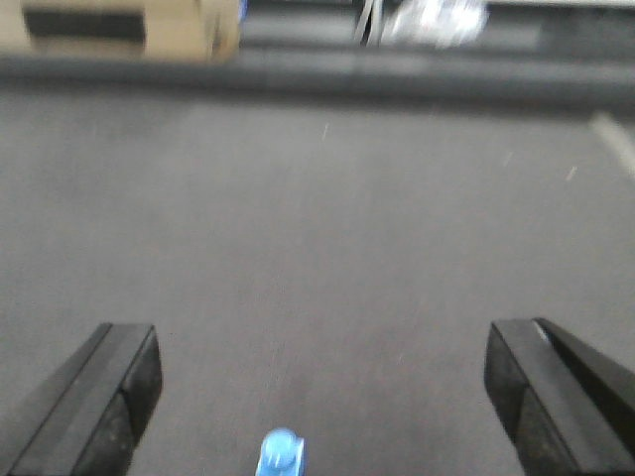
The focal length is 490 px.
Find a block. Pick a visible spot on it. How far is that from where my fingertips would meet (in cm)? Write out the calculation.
Where the fingertips would meet: pixel (317, 344), depth ~ 12.0 cm
Block: pixel (280, 455), depth ~ 37.2 cm
Ahead = object depth - fingertip depth = 37.2 - 12.0 = 25.2 cm
Right of the fingertips ~ -2.8 cm
Down from the fingertips ~ 14.6 cm
Straight-line distance = sqrt(ahead**2 + right**2 + down**2) = sqrt(25.2**2 + (-2.8)**2 + 14.6**2) = 29.3 cm
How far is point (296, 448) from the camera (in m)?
0.379
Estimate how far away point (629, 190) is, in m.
0.755
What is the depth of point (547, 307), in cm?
56.5
